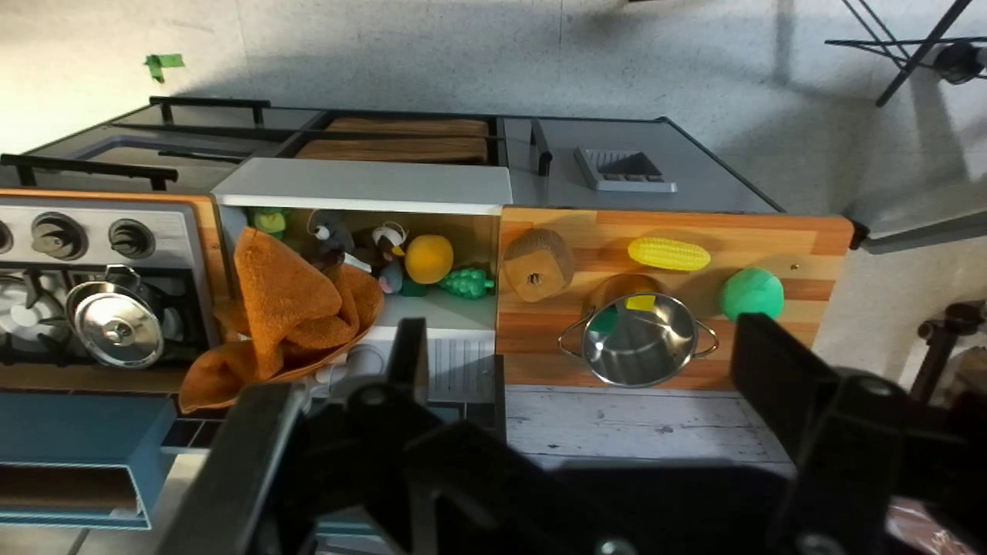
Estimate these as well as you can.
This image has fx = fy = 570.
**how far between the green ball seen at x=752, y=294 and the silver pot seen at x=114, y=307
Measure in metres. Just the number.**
0.690

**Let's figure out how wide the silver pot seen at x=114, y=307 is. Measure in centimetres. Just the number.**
10.0

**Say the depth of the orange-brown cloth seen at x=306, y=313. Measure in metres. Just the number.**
0.586

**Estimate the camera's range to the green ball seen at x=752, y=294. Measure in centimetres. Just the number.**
61.7

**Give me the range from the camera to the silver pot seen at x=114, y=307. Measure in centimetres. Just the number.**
61.0

